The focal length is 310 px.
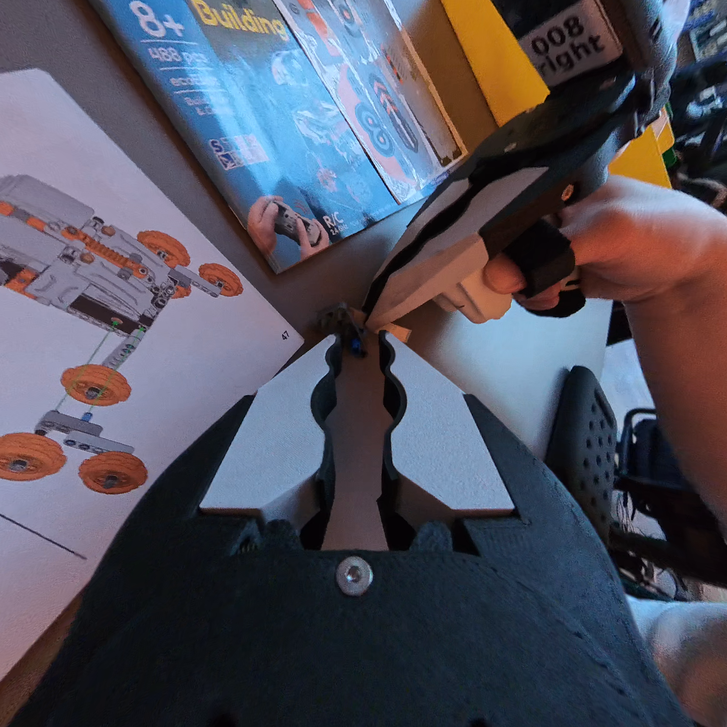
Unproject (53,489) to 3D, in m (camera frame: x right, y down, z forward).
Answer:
(-0.087, 0.035, 0.086)

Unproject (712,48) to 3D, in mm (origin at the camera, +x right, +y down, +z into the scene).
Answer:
(3008, -2717, 2632)

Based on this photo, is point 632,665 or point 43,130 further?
point 43,130

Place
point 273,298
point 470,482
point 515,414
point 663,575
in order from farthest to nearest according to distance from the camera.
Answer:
1. point 663,575
2. point 515,414
3. point 273,298
4. point 470,482

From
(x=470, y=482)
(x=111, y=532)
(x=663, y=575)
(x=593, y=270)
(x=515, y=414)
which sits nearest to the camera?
(x=470, y=482)

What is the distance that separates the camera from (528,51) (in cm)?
15.2

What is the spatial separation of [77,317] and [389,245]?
15.5 cm

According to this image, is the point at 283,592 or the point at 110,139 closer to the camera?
the point at 283,592

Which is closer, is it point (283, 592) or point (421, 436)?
point (283, 592)

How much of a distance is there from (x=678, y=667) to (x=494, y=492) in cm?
38.0

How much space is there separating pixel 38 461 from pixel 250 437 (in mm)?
62

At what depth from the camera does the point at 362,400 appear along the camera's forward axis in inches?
6.28

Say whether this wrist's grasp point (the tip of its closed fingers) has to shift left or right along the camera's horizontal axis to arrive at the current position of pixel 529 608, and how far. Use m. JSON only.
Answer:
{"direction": "right", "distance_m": 0.026}

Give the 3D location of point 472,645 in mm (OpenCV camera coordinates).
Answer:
(15, 40, 43)

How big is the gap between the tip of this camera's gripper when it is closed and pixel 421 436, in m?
0.081

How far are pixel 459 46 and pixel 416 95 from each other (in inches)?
5.07

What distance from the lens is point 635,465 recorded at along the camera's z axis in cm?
146.4

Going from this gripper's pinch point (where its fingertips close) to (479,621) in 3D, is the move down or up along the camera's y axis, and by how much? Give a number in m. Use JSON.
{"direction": "down", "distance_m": 0.052}

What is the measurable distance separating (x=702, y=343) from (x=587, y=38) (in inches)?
6.88

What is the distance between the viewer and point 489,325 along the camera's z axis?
24.7cm

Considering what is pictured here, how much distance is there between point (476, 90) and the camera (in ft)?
0.993

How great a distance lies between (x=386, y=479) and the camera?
0.074 m

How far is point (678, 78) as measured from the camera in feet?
2.797

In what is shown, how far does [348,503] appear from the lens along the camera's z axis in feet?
0.475

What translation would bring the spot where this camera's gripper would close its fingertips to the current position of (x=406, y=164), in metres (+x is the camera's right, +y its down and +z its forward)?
(0.030, -0.122, 0.057)

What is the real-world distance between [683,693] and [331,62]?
0.526 meters

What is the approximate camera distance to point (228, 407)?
119 millimetres
